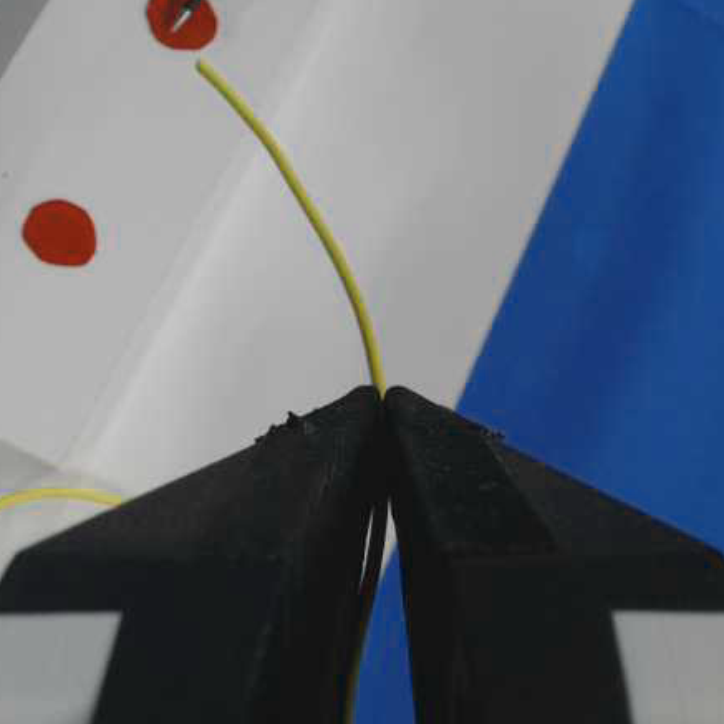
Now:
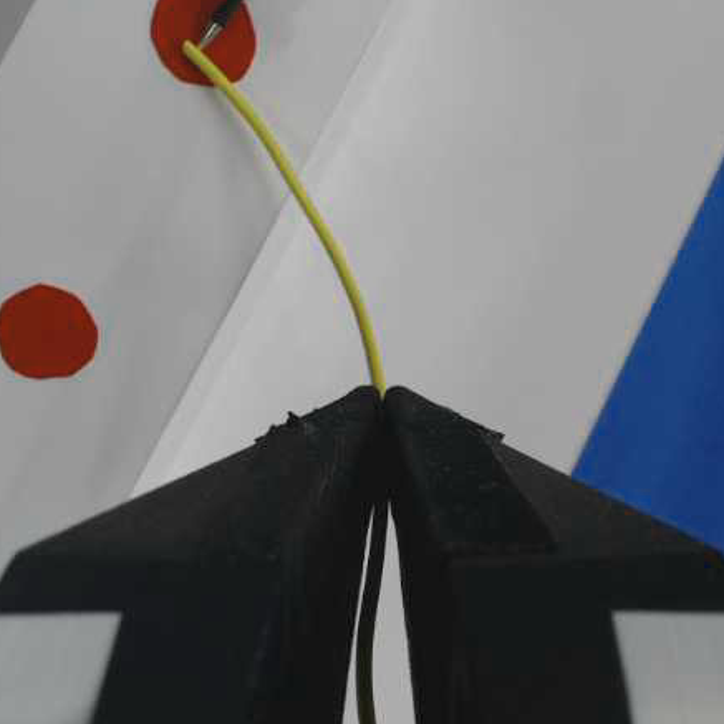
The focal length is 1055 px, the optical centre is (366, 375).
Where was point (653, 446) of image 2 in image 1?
[602, 192]
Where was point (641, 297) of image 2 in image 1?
[588, 74]
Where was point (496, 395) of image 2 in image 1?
[487, 134]
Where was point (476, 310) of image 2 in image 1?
[470, 70]
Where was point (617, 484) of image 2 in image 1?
[577, 219]
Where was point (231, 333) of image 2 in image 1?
[297, 65]
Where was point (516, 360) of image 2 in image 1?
[500, 110]
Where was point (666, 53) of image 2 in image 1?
out of view
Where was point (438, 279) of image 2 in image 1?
[442, 45]
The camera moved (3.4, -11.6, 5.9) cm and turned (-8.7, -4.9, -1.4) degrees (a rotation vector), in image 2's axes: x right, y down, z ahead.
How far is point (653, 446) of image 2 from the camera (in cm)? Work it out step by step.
In image 1: (602, 192)
Lens distortion: small
Corrected for the turn = (602, 192) rotated by (8.7, 4.9, 1.4) degrees = (717, 22)
Parallax in y = 22 − 446 = -424 px
Pixels from centre = 22 − 375 = -353 px
Depth = (focal length × move down − pixels from centre × move ahead) ÷ parallax = (1055 × (-11.6) − (-353) × 5.9) ÷ (-424) = (-12238 − (-2082.7)) ÷ (-424) = -10155.3 ÷ (-424) = 24.0 cm
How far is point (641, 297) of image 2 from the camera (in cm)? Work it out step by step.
In image 1: (588, 74)
Lens distortion: small
Corrected for the turn = (588, 74) rotated by (8.7, 4.9, 1.4) degrees = (710, -111)
Parallax in y = -111 − 297 = -408 px
Pixels from centre = -111 − 375 = -486 px
Depth = (focal length × move down − pixels from centre × move ahead) ÷ parallax = (1055 × (-11.6) − (-486) × 5.9) ÷ (-408) = (-12238 − (-2867.4)) ÷ (-408) = -9370.6 ÷ (-408) = 23.0 cm
